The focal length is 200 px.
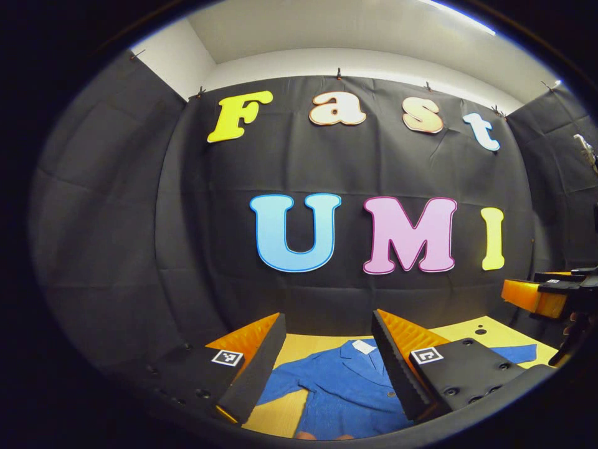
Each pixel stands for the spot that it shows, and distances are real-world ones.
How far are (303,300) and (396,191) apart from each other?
1.846ft

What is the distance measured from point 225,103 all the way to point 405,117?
0.855 metres

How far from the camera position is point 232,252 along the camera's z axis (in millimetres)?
737

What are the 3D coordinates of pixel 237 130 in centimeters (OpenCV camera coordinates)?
(-28.7, -47.1, 76.6)

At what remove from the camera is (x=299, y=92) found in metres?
0.733

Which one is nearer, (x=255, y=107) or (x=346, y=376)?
(x=346, y=376)

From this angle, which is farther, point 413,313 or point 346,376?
point 413,313

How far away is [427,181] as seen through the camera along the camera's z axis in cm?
61.6

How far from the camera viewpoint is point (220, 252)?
29.32 inches

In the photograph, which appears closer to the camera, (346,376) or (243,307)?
(346,376)

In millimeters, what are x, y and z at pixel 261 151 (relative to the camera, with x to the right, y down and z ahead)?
(-153, -325, 737)

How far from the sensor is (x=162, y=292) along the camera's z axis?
670 millimetres

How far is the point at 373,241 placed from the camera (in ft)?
2.101

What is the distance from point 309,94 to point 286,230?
2.285ft

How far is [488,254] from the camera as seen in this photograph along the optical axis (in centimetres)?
51.6

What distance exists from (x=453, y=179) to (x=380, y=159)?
1.064 ft

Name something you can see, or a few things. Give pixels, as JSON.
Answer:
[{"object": "yellow wooden table", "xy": [488, 330]}, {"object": "blue button-up garment", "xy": [335, 389]}]

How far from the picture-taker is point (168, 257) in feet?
2.363
